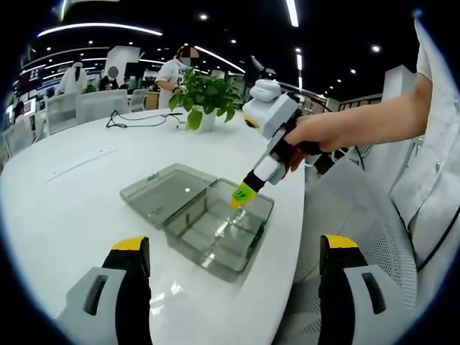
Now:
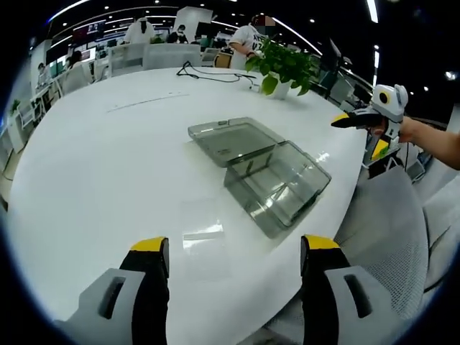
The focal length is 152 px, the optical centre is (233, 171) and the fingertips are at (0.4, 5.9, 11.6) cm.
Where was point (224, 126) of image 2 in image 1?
[154, 180]
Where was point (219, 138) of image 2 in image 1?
[152, 195]
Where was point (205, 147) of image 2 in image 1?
[139, 210]
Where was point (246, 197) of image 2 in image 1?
[191, 253]
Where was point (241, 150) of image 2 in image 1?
[175, 205]
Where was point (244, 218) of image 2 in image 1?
[198, 271]
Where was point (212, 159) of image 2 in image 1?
[148, 221]
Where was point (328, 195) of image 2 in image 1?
[275, 219]
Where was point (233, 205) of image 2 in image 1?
[184, 262]
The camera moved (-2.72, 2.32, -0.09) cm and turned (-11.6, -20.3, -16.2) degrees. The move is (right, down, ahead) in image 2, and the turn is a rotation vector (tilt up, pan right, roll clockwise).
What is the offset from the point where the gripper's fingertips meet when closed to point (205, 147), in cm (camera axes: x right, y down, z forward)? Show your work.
In image 1: (139, 210)
Lens distortion: too large to triangulate
Estimated depth ≈ 23.7 cm
Right of the camera = (x - centre x) · depth / focal length = (205 - 233) · 23.7 / 152 = -4.4 cm
Down from the camera = (y - centre y) · depth / focal length = (147 - 171) · 23.7 / 152 = -3.7 cm
Offset = (right, down, depth) - fingertips = (-4.4, -3.7, 23.7) - (0.4, 5.9, 11.6) = (-4.8, -9.6, 12.1) cm
Between the fingers? no
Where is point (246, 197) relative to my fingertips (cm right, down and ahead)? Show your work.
In image 1: (191, 253)
Lens distortion: too large to triangulate
Estimated depth ≈ 18.8 cm
Right of the camera = (x - centre x) · depth / focal length = (246 - 233) · 18.8 / 152 = 1.6 cm
Down from the camera = (y - centre y) · depth / focal length = (197 - 171) · 18.8 / 152 = 3.2 cm
Offset = (right, down, depth) - fingertips = (1.6, 3.2, 18.8) - (0.4, 5.9, 11.6) = (1.2, -2.7, 7.2) cm
Between the fingers? no
